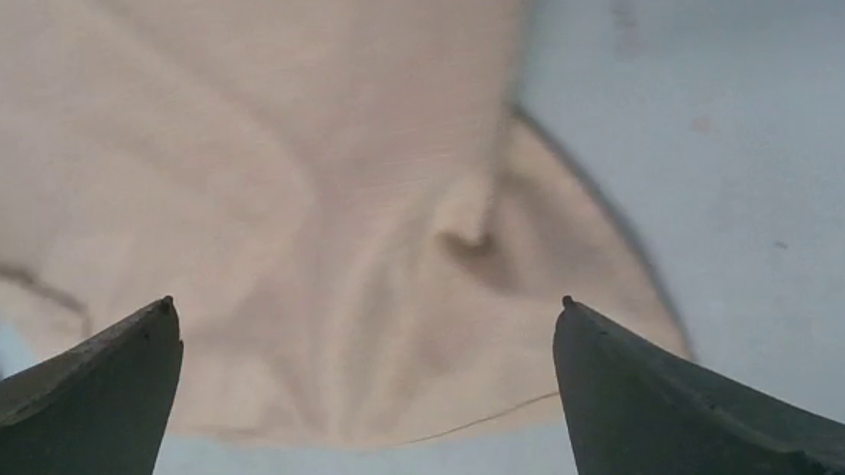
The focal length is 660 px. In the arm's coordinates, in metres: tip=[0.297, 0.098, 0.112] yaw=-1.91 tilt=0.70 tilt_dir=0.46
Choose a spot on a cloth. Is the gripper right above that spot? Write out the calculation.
Cloth: pixel (193, 55)
Going straight down, the gripper lands at: (521, 183)
Offset right in the image ≈ -0.149 m
Offset up in the image ≈ 0.032 m
Image right, in the arm's axes = (cos(yaw), sin(yaw)) = (cos(-1.91), sin(-1.91)) = (-0.333, -0.943)
Image up, in the arm's axes = (-sin(yaw), cos(yaw)) = (0.943, -0.333)
Move = offset right · image right + offset up · image up = -0.149 · (-0.333, -0.943) + 0.032 · (0.943, -0.333) = (0.080, 0.130) m
Goal = tip + move = (0.297, 0.098) + (0.080, 0.130) = (0.377, 0.228) m
Length of the move = √(0.080² + 0.130²) = 0.153 m
Lined up (within 0.02 m)? 0.153 ≥ 0.02, so no
